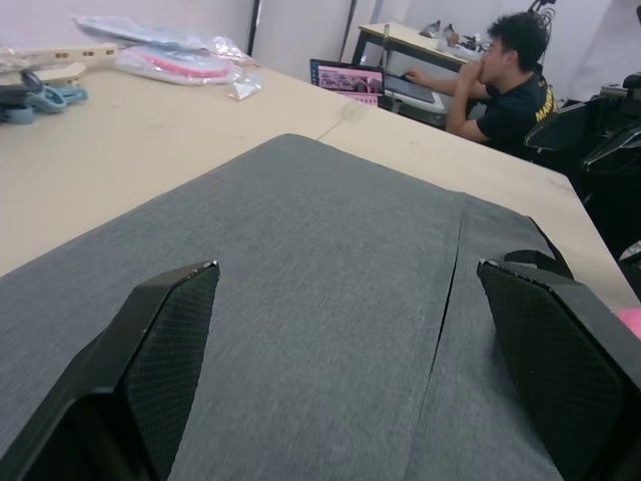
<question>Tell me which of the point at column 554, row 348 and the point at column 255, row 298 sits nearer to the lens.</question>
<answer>The point at column 554, row 348</answer>
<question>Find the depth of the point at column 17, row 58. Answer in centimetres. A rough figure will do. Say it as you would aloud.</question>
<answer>Forty-four centimetres</answer>
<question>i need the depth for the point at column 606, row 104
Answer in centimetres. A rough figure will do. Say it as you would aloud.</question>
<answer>Thirty centimetres</answer>
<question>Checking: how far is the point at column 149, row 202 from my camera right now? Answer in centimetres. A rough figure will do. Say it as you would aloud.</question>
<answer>Thirty centimetres</answer>
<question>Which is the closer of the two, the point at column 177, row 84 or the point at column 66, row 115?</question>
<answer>The point at column 66, row 115</answer>
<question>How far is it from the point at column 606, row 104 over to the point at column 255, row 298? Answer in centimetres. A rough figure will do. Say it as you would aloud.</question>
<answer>Thirty centimetres</answer>
